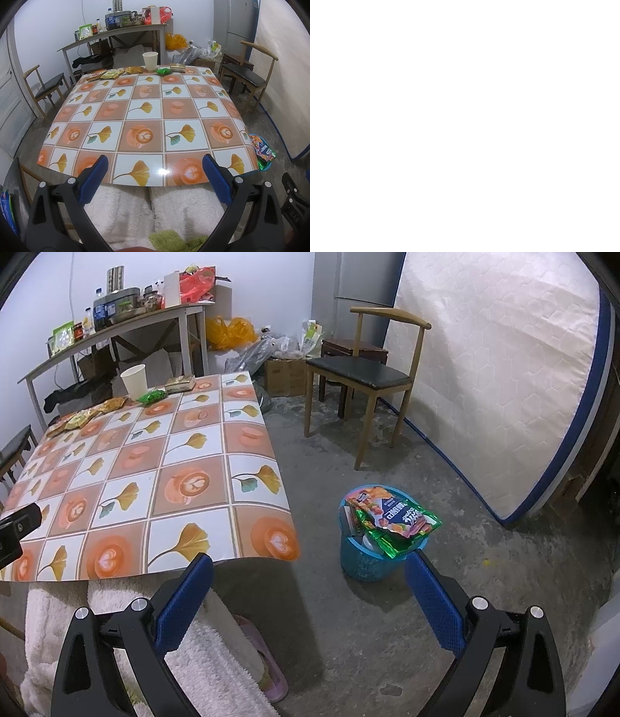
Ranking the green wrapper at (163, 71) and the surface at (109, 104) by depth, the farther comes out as the green wrapper at (163, 71).
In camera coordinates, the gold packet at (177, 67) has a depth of 517mm.
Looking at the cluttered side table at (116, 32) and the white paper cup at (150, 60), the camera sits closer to the white paper cup.
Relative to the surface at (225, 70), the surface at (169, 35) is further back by 617mm.
